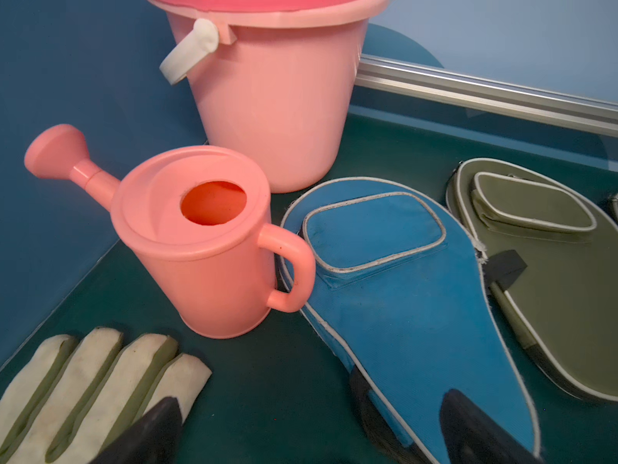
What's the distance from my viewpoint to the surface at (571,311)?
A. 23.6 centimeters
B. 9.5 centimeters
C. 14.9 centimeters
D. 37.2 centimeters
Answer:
A.
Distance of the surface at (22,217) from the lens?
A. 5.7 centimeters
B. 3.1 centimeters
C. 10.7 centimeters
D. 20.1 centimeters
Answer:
D.
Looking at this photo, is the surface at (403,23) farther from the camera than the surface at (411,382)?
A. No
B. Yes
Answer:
B.
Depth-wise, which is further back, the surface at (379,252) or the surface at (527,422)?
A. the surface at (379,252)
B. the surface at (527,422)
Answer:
A.
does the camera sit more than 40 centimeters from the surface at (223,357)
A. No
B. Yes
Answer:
A.
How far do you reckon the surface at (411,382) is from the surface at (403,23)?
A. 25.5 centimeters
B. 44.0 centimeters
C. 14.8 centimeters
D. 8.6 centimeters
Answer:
B.
